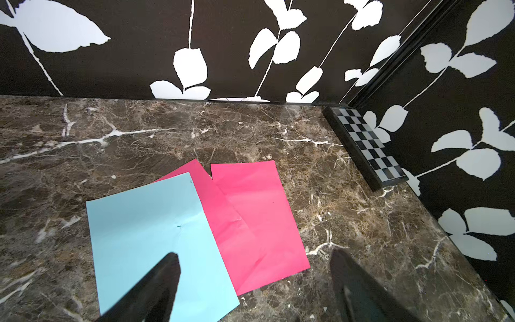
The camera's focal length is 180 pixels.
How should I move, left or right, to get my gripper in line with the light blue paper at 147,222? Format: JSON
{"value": "left"}

